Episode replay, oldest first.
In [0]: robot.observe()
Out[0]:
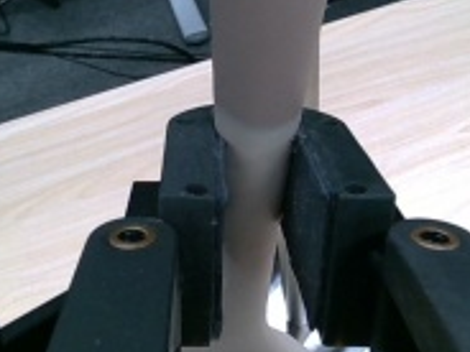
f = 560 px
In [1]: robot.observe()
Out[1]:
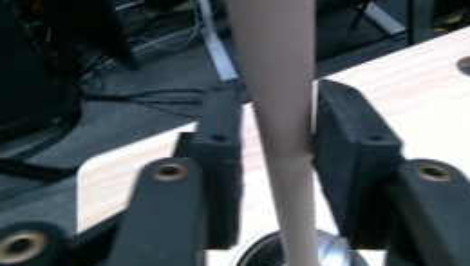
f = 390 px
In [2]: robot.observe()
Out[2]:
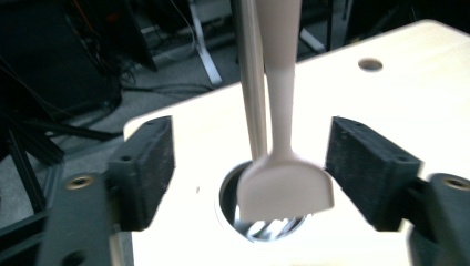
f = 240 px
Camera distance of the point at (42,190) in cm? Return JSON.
{"result_cm": 116.7}
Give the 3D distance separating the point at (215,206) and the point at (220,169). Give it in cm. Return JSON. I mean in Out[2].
{"result_cm": 6.6}
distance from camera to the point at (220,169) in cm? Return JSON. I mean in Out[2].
{"result_cm": 40.6}
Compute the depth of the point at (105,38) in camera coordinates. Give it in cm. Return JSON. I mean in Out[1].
{"result_cm": 164.9}
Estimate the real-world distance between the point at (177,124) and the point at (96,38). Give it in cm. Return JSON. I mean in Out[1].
{"result_cm": 59.4}
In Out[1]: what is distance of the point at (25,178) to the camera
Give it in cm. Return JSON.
{"result_cm": 133.8}
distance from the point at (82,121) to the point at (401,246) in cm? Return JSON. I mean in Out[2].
{"result_cm": 162.0}
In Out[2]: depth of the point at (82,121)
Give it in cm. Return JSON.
{"result_cm": 144.2}
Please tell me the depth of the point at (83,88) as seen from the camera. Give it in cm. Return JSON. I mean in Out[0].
{"result_cm": 144.0}
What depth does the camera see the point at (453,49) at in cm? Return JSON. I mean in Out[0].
{"result_cm": 49.5}
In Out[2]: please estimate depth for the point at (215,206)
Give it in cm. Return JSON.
{"result_cm": 36.2}
